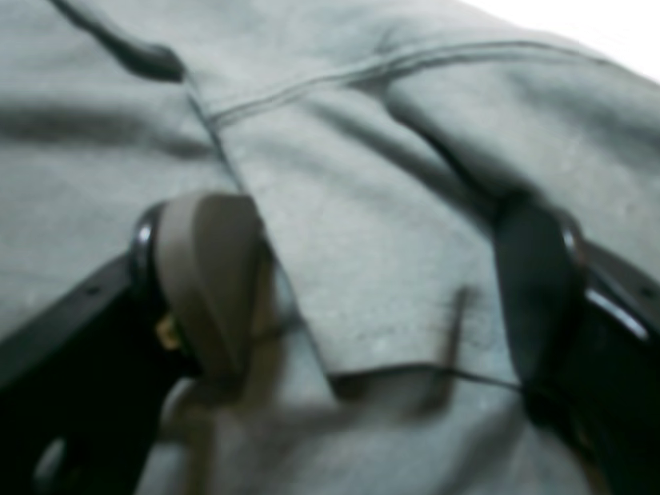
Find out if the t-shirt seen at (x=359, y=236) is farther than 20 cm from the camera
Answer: no
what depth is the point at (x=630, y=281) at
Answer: 6.8 cm
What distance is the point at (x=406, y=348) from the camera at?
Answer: 8.8 cm
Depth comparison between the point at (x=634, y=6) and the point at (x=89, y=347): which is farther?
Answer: the point at (x=634, y=6)
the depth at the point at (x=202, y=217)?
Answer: 8.0 cm
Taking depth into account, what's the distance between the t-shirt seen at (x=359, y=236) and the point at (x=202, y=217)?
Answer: 3.5 cm
